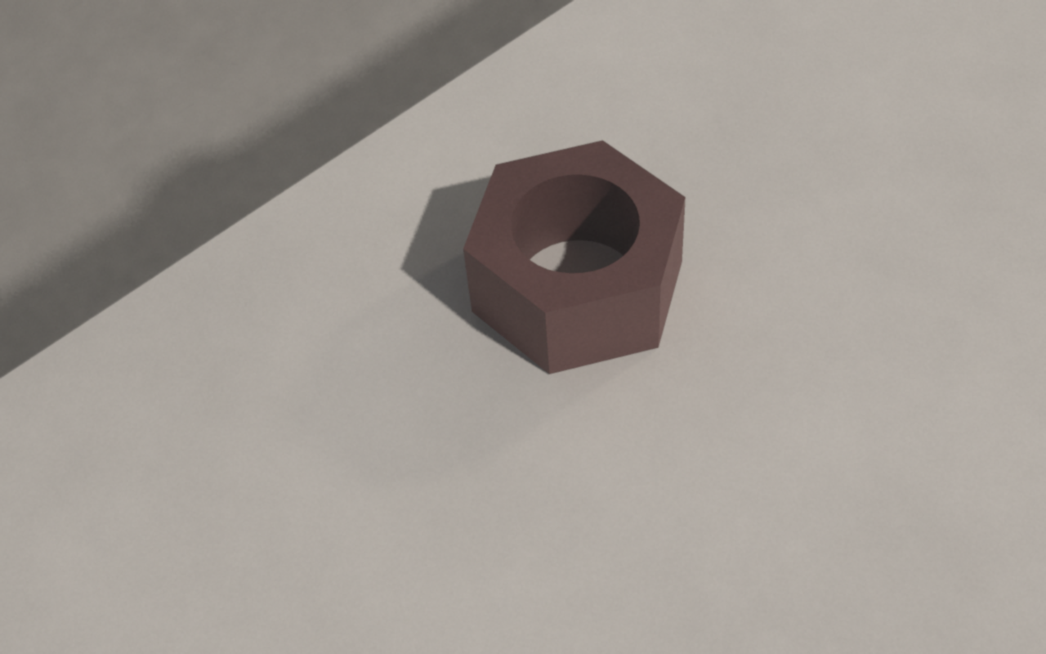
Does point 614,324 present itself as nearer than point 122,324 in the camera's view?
Yes

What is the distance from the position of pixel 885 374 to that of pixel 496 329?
0.08 m

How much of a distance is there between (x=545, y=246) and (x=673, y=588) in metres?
0.08

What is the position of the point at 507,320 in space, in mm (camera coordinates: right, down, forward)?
(-3, -1, 288)

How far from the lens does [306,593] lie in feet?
0.87

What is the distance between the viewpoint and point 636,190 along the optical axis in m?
0.29

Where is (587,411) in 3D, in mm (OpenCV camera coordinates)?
(12, 16, 284)

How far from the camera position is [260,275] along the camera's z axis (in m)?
0.31

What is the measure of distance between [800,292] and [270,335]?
107mm

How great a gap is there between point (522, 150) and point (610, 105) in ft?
0.08

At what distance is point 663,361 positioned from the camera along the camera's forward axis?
0.29 meters

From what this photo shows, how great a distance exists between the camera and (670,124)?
1.072 feet

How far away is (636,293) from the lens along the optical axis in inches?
10.83

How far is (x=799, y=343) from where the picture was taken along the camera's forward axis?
290mm

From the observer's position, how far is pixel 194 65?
1.50m

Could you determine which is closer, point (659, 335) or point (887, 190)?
point (659, 335)

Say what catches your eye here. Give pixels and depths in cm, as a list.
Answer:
- nut (570, 211): 30.1 cm

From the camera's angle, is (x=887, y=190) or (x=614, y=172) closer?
(x=614, y=172)
